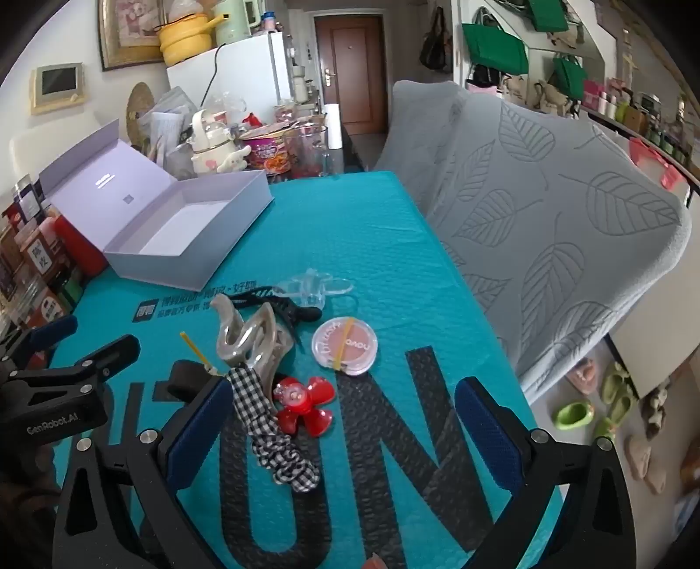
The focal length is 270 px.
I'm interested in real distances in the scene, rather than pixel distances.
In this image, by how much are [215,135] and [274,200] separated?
7.35 inches

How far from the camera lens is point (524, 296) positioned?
1.013 ft

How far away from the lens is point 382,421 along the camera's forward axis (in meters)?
0.18

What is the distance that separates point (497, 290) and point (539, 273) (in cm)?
7.4

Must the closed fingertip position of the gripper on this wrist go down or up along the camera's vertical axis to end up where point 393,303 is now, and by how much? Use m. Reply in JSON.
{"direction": "up", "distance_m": 0.032}

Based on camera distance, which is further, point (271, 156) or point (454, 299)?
point (271, 156)

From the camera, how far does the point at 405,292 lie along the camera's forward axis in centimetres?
26.5

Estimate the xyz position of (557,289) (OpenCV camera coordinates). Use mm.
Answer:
(267, -11, 261)

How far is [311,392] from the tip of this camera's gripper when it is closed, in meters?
0.08

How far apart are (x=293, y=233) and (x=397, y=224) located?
0.14 metres

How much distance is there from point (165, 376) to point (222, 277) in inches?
5.56

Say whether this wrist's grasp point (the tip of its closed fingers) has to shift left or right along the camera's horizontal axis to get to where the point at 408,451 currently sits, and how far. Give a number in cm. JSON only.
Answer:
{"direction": "right", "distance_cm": 4.4}

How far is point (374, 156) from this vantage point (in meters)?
2.72

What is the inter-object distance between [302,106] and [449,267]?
163.4cm

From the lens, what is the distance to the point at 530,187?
300mm

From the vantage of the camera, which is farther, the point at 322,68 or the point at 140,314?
the point at 322,68

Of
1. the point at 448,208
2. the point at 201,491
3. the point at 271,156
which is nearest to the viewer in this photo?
the point at 201,491

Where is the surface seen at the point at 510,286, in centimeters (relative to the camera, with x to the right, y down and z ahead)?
(23.6, -1.7, 33.0)

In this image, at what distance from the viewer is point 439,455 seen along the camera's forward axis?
0.519 feet

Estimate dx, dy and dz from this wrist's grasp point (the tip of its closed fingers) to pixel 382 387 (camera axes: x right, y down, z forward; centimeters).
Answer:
(2.9, 3.3, 7.3)

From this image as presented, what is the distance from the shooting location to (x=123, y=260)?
300 mm

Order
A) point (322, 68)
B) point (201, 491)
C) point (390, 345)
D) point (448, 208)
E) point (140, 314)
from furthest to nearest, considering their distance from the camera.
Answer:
1. point (322, 68)
2. point (448, 208)
3. point (140, 314)
4. point (390, 345)
5. point (201, 491)

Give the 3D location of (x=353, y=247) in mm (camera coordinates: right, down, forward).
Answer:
(11, -63, 324)

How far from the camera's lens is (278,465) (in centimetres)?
13.9

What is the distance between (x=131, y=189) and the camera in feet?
1.18

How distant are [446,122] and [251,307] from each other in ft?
2.08

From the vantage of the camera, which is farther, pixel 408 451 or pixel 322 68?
pixel 322 68
